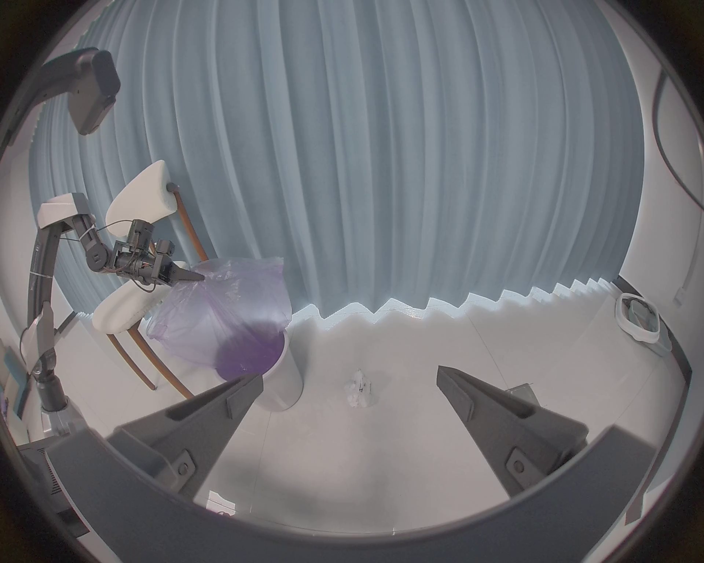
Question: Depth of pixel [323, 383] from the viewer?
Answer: 60.5 centimeters or so.

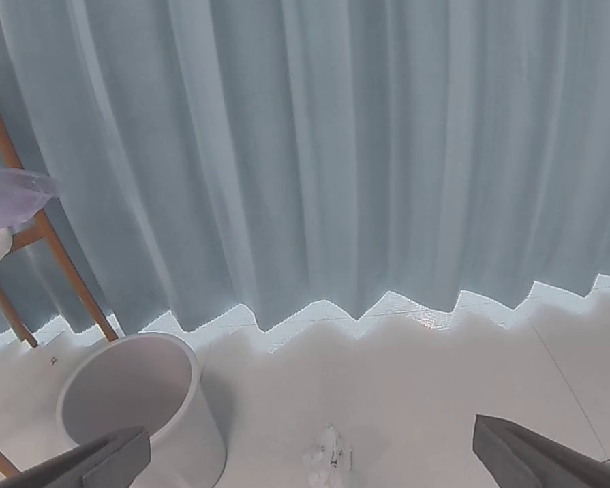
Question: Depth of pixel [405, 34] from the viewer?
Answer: 53.0 centimeters or so.

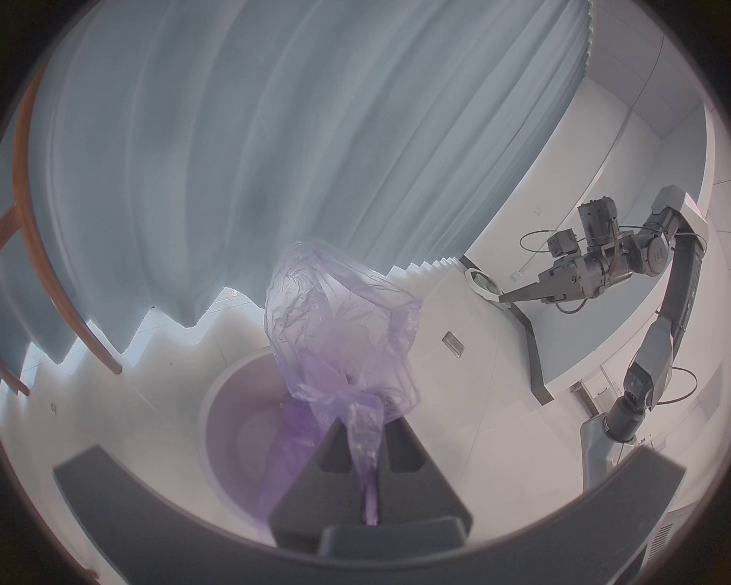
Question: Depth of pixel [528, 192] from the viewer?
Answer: 142.7 centimeters or so.

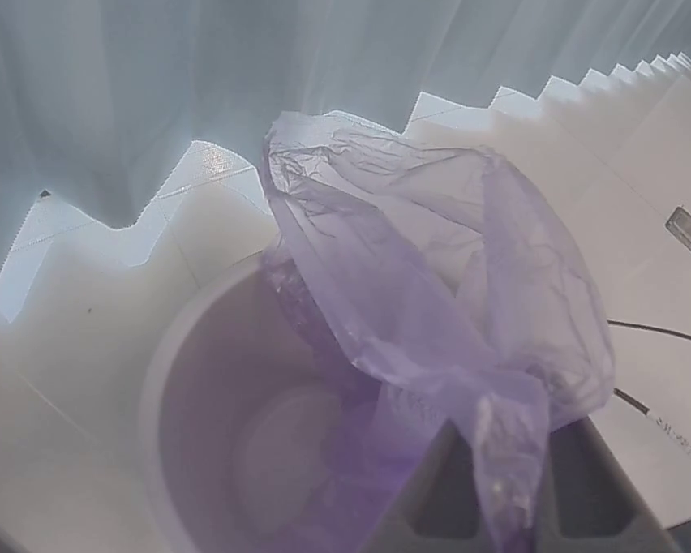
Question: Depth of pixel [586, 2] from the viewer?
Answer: 60.1 centimeters or so.

